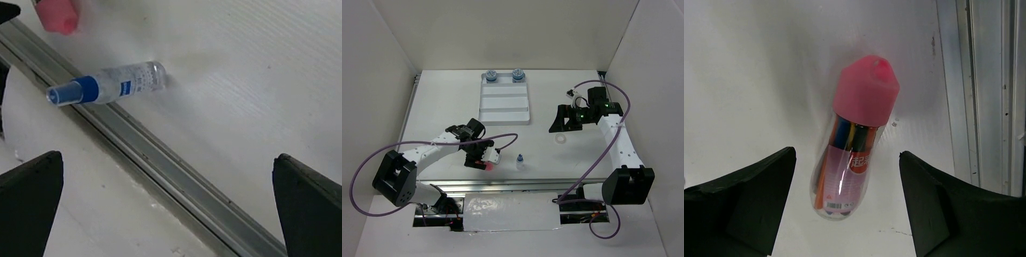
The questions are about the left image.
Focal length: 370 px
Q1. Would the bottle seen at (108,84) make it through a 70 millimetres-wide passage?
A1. Yes

